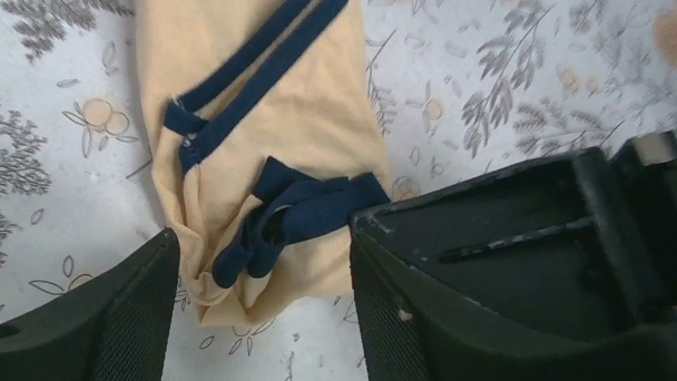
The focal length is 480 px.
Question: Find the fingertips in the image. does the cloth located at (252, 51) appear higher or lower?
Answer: higher

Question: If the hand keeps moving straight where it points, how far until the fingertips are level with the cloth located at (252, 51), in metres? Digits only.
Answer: 0.059

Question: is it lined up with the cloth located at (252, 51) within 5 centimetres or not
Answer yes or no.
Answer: yes

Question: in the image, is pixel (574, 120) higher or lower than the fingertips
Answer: higher

